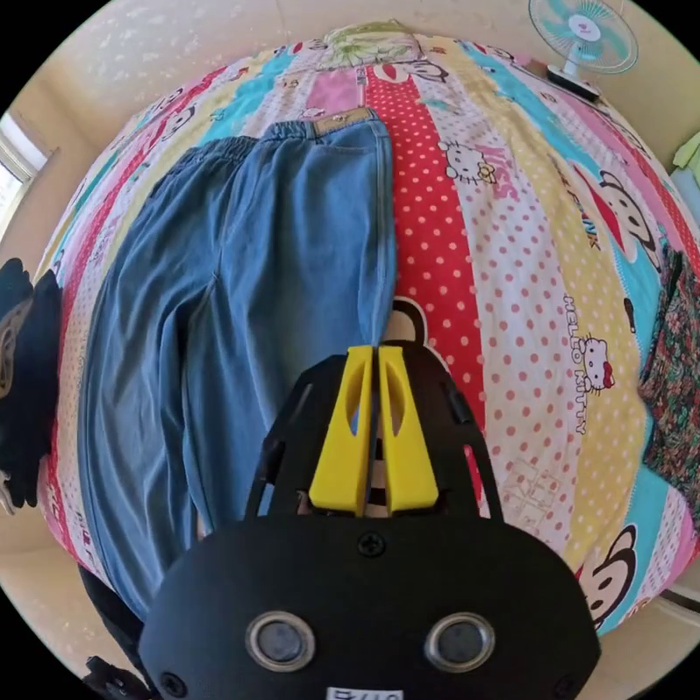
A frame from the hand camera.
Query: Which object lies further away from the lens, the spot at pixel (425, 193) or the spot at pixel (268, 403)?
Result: I'd go with the spot at pixel (425, 193).
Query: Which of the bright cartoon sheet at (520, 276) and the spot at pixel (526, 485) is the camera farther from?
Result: It would be the bright cartoon sheet at (520, 276).
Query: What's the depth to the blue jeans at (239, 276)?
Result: It's 20.6 cm away.
